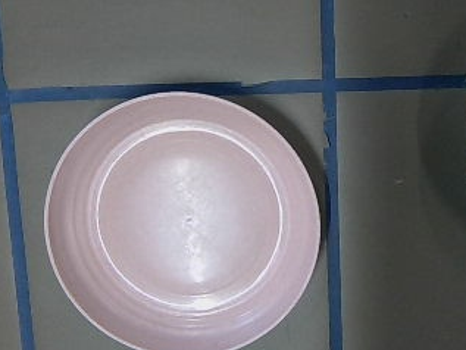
The estimated width of the pink plate is 20.5 cm.
As far as I can tell, the pink plate is 51.6 cm from the camera.
